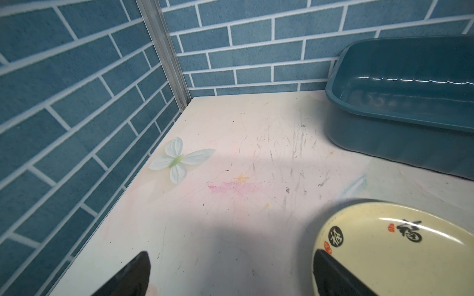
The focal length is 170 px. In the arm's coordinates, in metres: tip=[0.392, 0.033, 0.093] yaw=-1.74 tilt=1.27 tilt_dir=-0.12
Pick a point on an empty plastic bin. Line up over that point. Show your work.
Empty plastic bin: at (410, 102)
Spot straight below the gripper: (246, 283)
Gap right in the image ~ 0.287 m
Gap up in the image ~ 0.220 m
Image right, in the arm's axes = (cos(yaw), sin(yaw)) = (cos(-1.74), sin(-1.74)) = (-0.168, -0.986)
Image up, in the arm's axes = (-sin(yaw), cos(yaw)) = (0.986, -0.168)
Move = gap right * image right + gap up * image up = 0.287 * (-0.168, -0.986) + 0.220 * (0.986, -0.168) = (0.169, -0.320) m
New position = tip + move = (0.392, 0.033) + (0.169, -0.320) = (0.561, -0.287) m
Length of the move = sqrt(0.169**2 + (-0.320)**2) = 0.362 m
Lined up before moving (within 0.02 m)? 0.362 >= 0.02, so no
